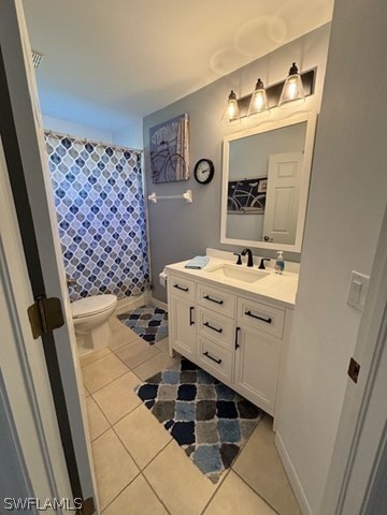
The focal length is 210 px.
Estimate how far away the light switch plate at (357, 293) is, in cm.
69.2
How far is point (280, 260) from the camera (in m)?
1.592
